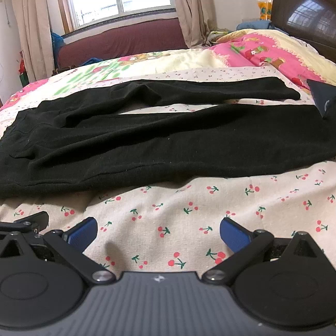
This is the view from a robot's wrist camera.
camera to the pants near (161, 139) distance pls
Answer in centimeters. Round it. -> 28 cm.
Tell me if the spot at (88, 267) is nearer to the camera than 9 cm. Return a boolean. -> True
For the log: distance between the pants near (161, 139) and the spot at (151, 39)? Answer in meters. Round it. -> 2.14 m.
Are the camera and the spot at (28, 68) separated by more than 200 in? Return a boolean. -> False
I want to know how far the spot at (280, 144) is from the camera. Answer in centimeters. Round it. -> 26 cm.
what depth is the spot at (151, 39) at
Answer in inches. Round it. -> 73 in.
